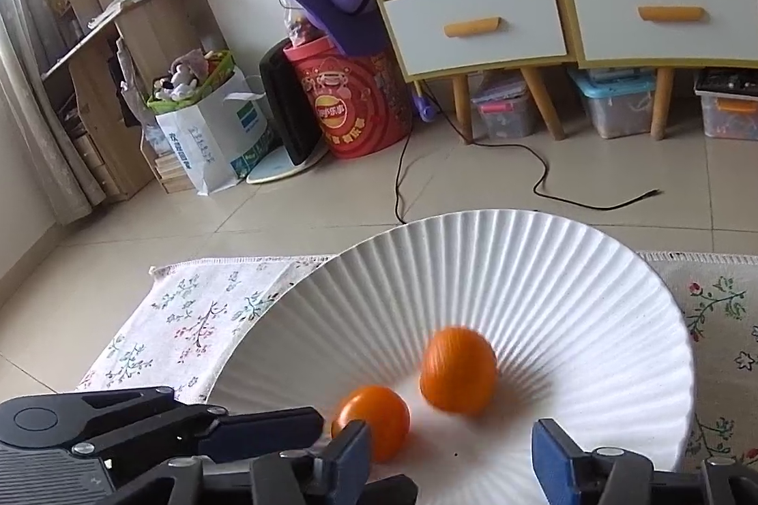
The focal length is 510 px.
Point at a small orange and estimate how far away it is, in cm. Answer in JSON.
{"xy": [457, 383], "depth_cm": 20.4}
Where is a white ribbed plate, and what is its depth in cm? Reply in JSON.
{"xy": [586, 333], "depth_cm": 20.3}
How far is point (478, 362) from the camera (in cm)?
20.5
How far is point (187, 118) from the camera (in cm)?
126.2
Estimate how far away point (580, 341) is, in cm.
20.3
